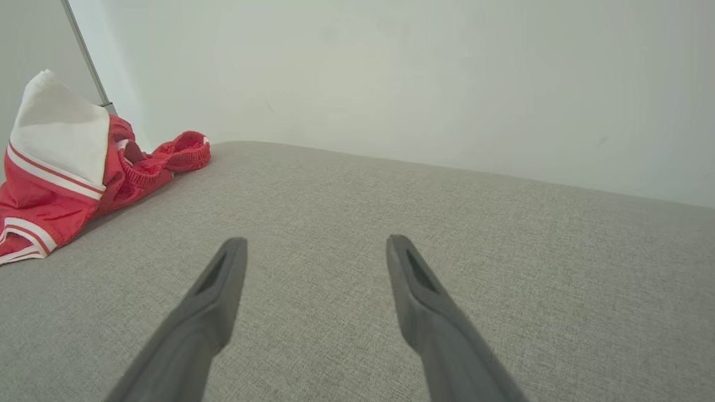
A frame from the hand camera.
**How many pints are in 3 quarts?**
6 pints

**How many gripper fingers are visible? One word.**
Two

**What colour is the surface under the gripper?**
The surface is grey.

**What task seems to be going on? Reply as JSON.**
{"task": "picking up or handling a piece of clothing"}

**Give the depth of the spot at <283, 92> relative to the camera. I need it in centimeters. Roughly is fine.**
74

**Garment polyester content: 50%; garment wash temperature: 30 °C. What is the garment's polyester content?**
The garment's polyester content is 50%.

